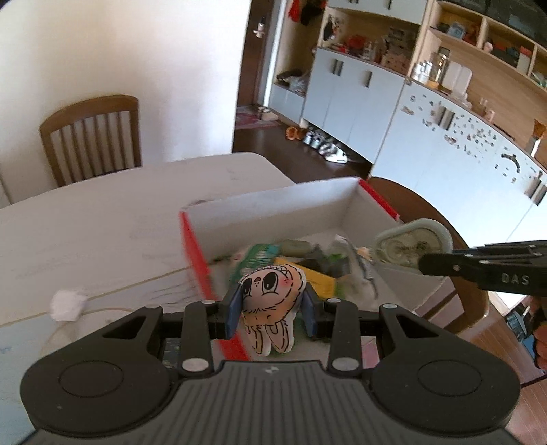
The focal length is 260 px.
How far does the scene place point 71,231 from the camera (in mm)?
342

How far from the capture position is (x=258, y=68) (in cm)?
264.3

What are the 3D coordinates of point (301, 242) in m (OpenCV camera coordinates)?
(0.044, 0.022, 0.387)

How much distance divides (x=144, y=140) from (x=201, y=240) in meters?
1.024

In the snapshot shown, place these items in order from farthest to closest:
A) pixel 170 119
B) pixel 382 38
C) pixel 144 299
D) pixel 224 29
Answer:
pixel 382 38 > pixel 170 119 > pixel 224 29 > pixel 144 299

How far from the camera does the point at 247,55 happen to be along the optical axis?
2.462 m

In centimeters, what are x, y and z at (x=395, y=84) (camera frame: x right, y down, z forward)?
(92.5, -107.5, 153.6)

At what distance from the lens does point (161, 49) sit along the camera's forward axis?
81.7 centimetres

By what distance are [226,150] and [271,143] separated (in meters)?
1.053

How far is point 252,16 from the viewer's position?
2110 millimetres

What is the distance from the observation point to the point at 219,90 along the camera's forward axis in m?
1.118

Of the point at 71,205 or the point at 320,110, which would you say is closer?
the point at 71,205

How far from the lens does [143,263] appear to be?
33.5 centimetres

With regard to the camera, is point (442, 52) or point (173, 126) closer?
point (173, 126)

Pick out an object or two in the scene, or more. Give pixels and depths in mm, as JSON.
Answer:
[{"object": "cartoon-printed plush toy", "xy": [272, 301], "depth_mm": 131}]

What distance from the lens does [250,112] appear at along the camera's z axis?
2.801 meters

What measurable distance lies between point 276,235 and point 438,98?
1.706 m

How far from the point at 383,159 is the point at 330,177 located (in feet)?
1.542
